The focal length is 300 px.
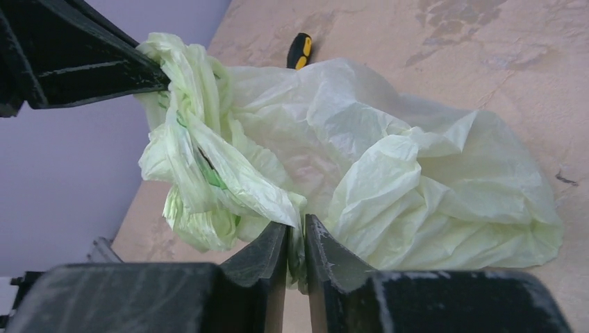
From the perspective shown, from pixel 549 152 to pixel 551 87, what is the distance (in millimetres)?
54

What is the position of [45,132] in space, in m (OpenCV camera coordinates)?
(-0.490, -0.074, 0.573)

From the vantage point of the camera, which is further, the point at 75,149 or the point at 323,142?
the point at 75,149

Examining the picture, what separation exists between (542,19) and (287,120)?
0.236 m

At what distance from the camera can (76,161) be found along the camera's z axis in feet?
2.011

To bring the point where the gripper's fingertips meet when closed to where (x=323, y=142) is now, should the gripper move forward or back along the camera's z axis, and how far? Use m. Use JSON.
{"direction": "forward", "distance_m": 0.030}

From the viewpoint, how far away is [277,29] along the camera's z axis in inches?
20.84

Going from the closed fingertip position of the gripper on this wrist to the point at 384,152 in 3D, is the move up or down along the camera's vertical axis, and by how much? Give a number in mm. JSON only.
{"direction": "up", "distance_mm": 35}

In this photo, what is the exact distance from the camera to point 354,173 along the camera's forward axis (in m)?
0.148

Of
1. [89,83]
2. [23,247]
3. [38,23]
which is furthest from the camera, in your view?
[23,247]

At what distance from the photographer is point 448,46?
293mm

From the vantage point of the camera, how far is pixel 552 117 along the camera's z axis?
0.704 ft

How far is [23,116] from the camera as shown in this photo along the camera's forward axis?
54.9 cm

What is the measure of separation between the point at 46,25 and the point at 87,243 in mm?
621

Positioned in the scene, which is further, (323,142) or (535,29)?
(535,29)

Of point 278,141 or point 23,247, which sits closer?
point 278,141

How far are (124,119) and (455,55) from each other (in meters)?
0.660

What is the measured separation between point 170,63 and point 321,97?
0.100m

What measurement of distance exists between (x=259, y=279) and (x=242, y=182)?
0.248 feet

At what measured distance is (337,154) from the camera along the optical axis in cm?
17.6

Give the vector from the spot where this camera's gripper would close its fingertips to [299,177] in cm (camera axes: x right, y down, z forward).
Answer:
(0.1, -2.2, 3.3)

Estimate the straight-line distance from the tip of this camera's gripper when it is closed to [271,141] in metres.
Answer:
0.064

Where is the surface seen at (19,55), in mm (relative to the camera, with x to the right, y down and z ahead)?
(-158, -65, 167)

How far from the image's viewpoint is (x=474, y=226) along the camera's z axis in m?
0.175

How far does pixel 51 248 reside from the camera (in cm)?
60.3

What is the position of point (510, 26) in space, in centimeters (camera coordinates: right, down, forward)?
(18.5, -12.7, 26.1)

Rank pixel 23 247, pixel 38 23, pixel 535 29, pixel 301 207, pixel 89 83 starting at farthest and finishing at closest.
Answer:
pixel 23 247 > pixel 535 29 > pixel 89 83 > pixel 38 23 > pixel 301 207
